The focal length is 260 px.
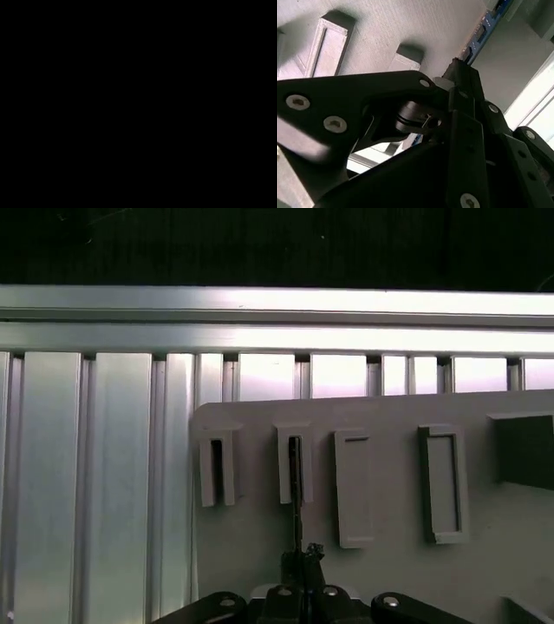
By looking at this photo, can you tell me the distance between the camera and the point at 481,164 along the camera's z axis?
3.11 inches

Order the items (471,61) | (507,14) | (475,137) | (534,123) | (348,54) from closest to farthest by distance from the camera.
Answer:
1. (475,137)
2. (507,14)
3. (471,61)
4. (348,54)
5. (534,123)

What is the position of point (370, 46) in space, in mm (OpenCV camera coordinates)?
(-28, -37, 172)

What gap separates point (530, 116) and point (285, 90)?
171mm

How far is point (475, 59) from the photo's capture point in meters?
0.168

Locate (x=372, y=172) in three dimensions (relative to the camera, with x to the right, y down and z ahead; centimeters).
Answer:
(-1.2, 1.9, 7.4)

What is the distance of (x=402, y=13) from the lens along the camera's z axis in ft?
0.516

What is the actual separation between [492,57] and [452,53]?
0.027m

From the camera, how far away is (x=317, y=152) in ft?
0.242

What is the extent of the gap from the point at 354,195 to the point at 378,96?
4.1cm

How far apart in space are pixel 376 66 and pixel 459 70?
63 millimetres

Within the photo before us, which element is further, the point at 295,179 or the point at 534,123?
the point at 534,123

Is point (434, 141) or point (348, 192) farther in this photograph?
point (434, 141)

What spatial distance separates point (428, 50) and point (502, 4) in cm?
5.8

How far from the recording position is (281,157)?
3.02 inches

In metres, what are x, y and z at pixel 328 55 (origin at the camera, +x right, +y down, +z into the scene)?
(-0.054, -0.030, 0.169)

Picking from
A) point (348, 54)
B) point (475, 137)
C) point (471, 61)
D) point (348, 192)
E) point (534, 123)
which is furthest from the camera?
point (534, 123)

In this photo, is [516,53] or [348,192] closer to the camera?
[348,192]

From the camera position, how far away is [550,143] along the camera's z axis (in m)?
0.207

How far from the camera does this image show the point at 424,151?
0.086 meters

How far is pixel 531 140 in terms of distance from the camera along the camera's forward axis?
0.373 feet

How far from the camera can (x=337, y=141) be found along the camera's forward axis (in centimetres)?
7.4

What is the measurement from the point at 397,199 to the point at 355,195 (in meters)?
0.010
